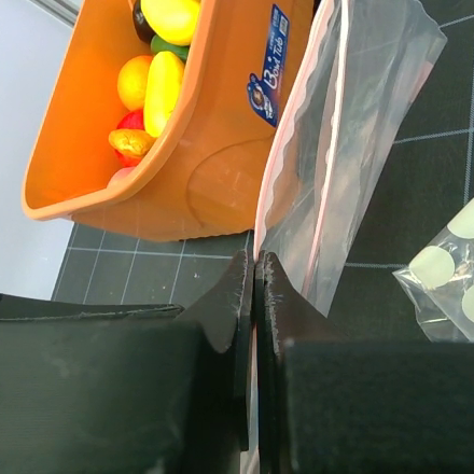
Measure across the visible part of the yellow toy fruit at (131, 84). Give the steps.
Real span: about 6.1 cm
Endpoints: (127, 108), (137, 57)
Apparent span = sqrt((137 - 127)^2 + (108 - 57)^2) = 52 px
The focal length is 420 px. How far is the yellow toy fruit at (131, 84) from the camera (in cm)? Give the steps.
Distance = focal length * real span / apparent span = 420 * 6.1 / 52 = 49.3 cm
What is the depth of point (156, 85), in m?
0.436
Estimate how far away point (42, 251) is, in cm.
72.6
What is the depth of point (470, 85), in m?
0.330
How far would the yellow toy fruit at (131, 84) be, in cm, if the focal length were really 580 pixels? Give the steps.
Distance = focal length * real span / apparent span = 580 * 6.1 / 52 = 68.0 cm
